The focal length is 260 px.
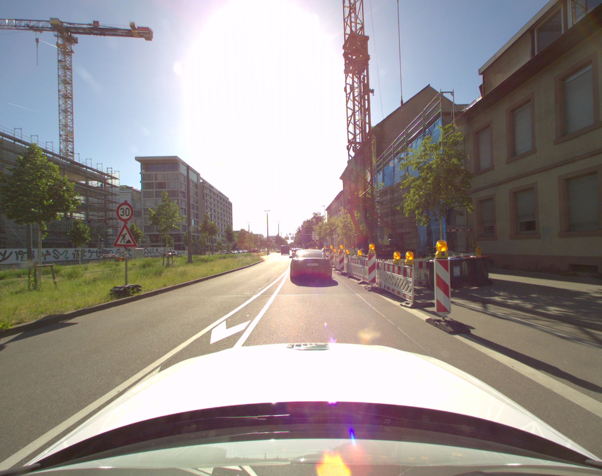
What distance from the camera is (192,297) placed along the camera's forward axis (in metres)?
8.15

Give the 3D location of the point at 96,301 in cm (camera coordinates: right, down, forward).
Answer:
(-544, 167, 687)

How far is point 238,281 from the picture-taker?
11684 millimetres

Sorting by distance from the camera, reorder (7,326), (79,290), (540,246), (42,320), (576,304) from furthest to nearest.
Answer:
(540,246) → (79,290) → (576,304) → (42,320) → (7,326)

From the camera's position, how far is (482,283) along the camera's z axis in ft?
29.2

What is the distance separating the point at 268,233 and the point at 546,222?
216 ft

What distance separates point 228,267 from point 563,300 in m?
16.5

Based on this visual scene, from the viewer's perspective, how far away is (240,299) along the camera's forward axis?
7.55m

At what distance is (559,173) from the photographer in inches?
386

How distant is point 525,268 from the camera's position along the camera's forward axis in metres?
11.2

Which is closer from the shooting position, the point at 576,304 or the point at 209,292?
the point at 576,304

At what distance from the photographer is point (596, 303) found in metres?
5.87

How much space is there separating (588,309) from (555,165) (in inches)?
282

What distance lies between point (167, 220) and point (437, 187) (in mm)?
18995

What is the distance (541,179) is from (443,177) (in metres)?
4.35

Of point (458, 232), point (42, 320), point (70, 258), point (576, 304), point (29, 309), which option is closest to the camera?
point (42, 320)

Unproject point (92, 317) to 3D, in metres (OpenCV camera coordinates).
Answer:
(-4.68, 1.78, 5.81)

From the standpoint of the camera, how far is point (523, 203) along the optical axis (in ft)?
38.0

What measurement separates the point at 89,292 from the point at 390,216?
1491 centimetres

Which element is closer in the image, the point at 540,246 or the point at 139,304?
the point at 139,304

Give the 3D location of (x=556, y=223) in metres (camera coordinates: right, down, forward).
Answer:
(9.99, -0.54, 9.92)

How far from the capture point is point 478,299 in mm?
7251

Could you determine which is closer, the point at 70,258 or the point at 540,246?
the point at 540,246
